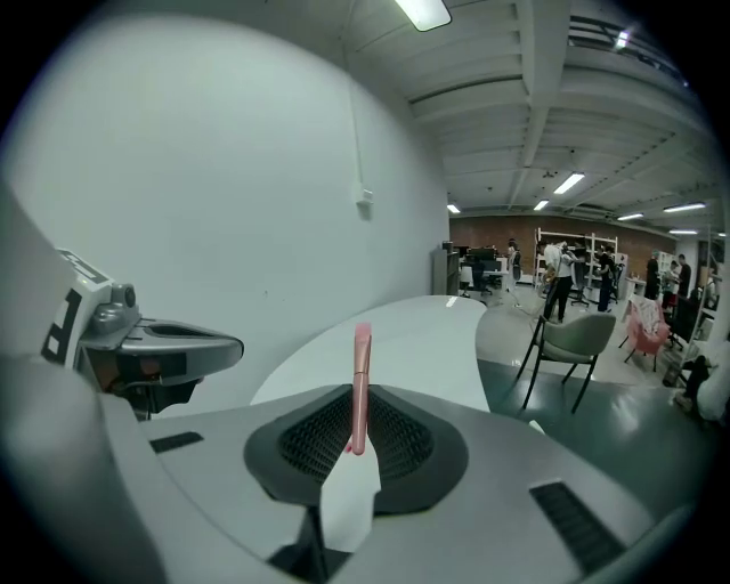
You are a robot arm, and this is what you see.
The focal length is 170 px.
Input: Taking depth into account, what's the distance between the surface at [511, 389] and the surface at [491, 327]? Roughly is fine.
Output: Approximately 159 centimetres.
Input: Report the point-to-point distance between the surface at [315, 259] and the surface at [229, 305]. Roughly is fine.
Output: Approximately 34 centimetres.
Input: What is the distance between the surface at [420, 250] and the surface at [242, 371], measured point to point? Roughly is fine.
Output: Approximately 144 centimetres.
